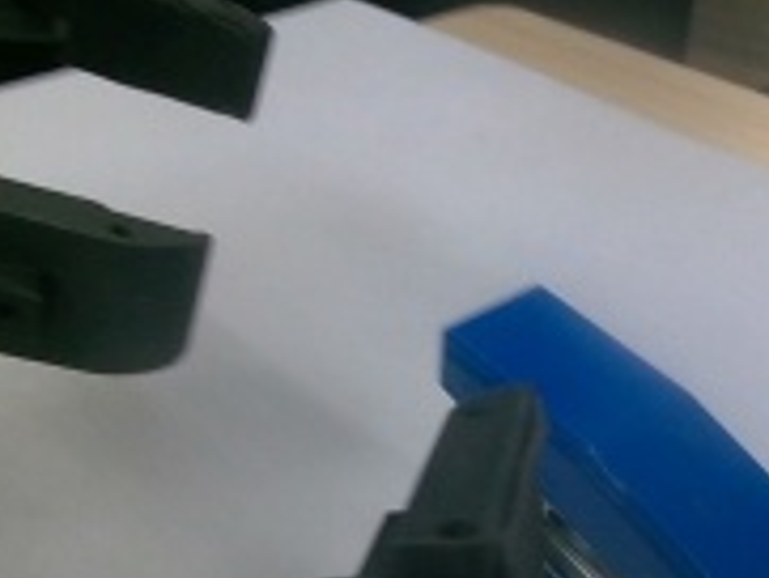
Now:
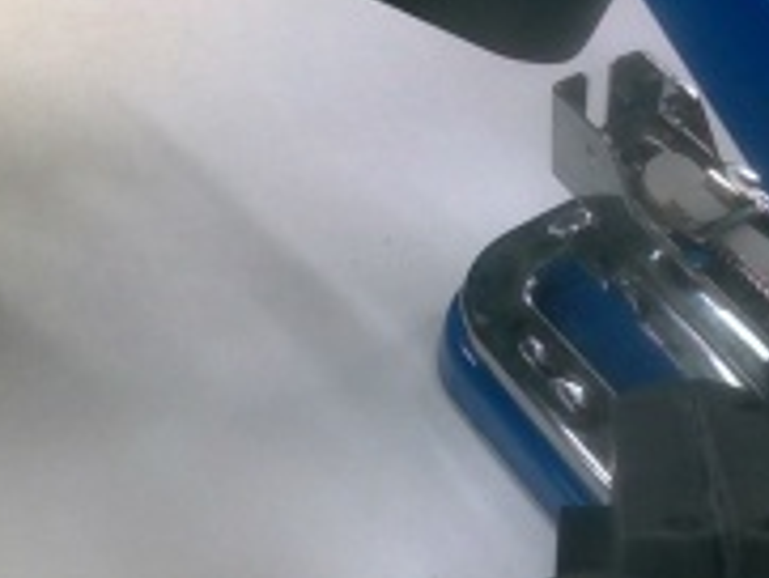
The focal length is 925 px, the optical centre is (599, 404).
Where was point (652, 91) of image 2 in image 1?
moved
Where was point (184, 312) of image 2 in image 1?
[198, 576]
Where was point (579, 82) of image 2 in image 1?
moved
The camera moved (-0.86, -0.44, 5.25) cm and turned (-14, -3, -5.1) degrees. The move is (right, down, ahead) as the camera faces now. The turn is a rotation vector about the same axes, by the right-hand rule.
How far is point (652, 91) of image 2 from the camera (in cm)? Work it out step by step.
Match in image 1: it moved, so can't triangulate
Estimated depth: about 11.6 cm
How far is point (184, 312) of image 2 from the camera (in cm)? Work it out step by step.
Match in image 1: (198, 576)
Lens distortion: small
Without the rotation = (198, 576) rotated by (14, 3, 5.1) degrees = (255, 314)
Shift in x = 255 - 184 = 71 px
Pixels from centre = 255 - 599 = -344 px
Depth = (focal length * move right - pixels from centre * move ahead) / shift = (925 * (-0.86) - (-344) * 5.25) / 71 = (-795.5 - (-1806)) / 71 = 1010.5 / 71 = 14.2 cm
